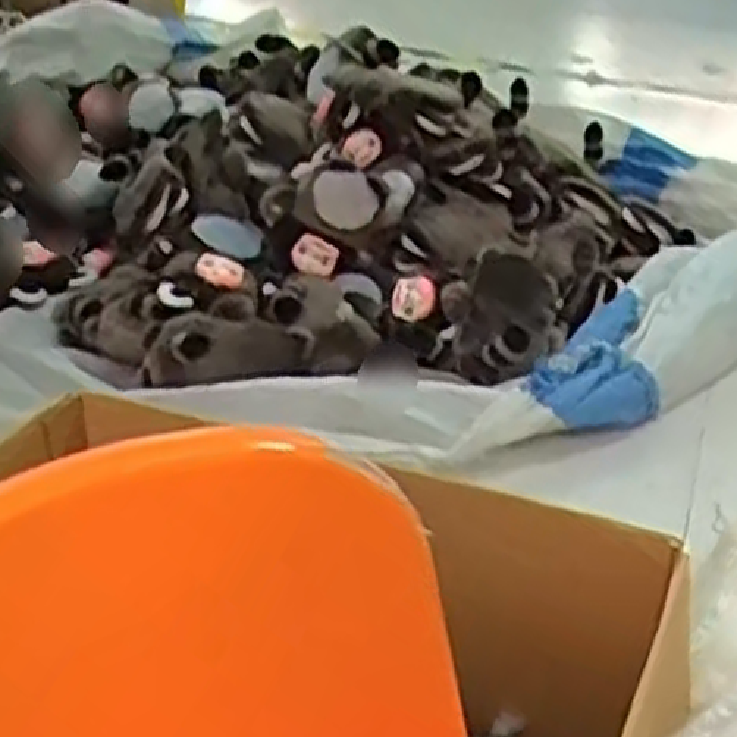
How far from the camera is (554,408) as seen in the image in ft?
4.397

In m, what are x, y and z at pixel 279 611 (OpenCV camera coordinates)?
(-0.034, 0.092, 0.442)

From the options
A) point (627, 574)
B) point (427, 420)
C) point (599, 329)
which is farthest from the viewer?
point (599, 329)

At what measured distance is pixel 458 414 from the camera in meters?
1.331

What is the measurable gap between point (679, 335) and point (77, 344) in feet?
2.450

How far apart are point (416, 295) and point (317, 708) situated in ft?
3.421

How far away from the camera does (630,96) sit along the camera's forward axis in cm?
235.5

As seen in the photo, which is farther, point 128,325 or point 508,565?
point 128,325

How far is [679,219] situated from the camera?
1.771 m

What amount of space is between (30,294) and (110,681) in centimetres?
116.7

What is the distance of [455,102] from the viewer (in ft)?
4.968

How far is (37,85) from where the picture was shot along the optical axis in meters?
1.687

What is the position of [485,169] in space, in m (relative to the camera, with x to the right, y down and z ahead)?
(0.155, -0.261, 1.555)

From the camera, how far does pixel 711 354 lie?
4.933 ft

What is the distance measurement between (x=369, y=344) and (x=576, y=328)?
0.929 ft

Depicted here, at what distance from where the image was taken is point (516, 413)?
1.341 metres

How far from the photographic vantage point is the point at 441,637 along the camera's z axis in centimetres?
50.0

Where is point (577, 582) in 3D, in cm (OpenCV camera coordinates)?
(16.0, 16.3, 87.6)

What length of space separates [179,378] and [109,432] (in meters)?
0.402

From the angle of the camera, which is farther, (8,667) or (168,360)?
(168,360)

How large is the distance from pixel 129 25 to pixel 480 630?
123.8 cm

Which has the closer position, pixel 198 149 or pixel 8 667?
pixel 8 667

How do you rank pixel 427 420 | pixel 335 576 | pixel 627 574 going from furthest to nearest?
pixel 427 420, pixel 627 574, pixel 335 576
